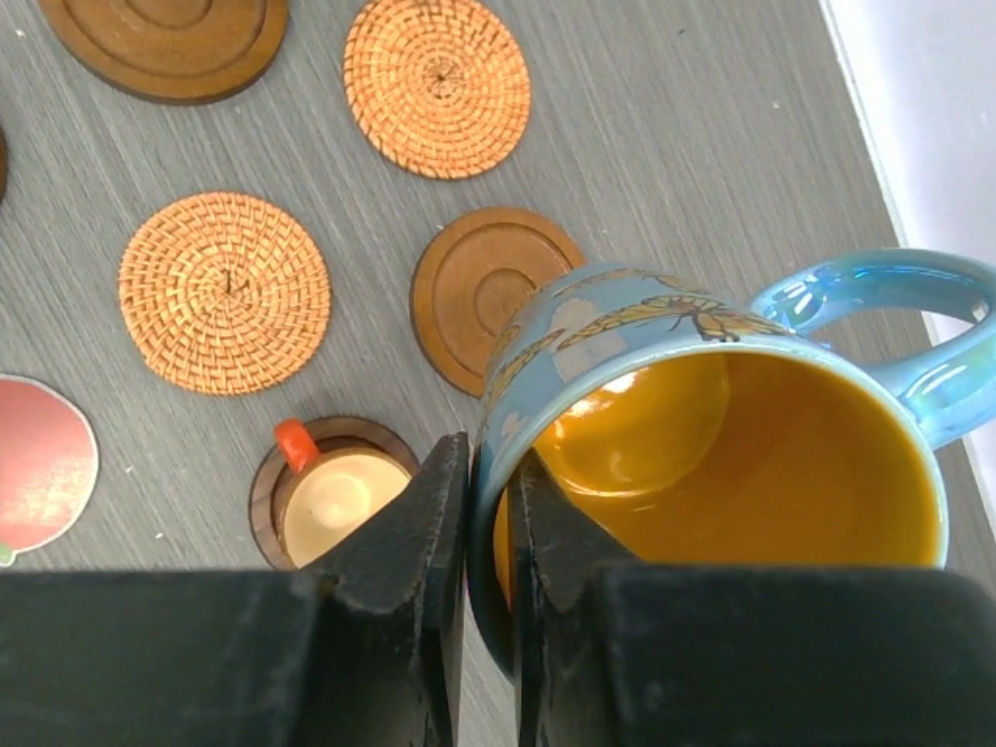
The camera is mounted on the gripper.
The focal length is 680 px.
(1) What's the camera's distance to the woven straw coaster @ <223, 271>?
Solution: around 32.8 centimetres
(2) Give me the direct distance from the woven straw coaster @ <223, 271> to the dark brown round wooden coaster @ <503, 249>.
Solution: around 14.7 centimetres
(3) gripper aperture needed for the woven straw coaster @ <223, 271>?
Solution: around 9.5 centimetres
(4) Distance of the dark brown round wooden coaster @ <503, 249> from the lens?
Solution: around 37.8 centimetres
